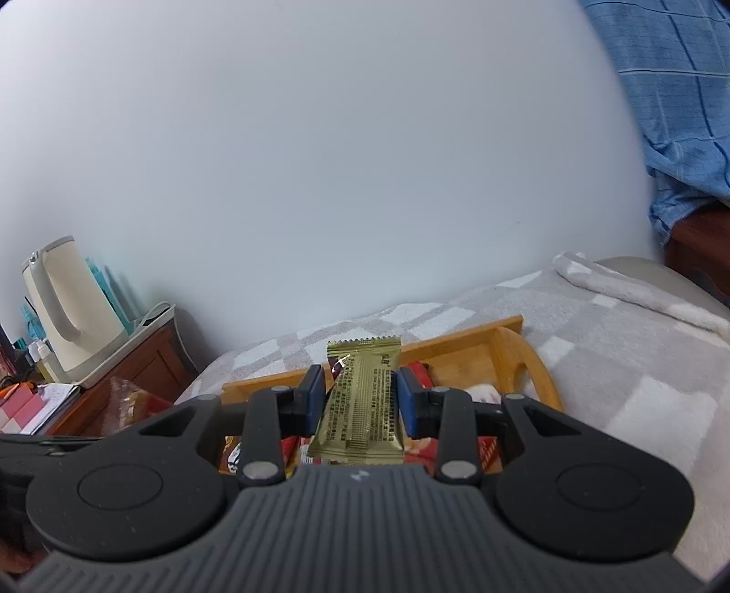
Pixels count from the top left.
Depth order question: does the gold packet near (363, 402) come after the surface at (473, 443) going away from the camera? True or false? true
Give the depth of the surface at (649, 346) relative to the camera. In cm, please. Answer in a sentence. The surface at (649, 346) sits 23 cm from the camera.
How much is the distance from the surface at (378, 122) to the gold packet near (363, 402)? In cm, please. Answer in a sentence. In the real scene, the surface at (378, 122) and the gold packet near (363, 402) are separated by 45 cm, point to point.
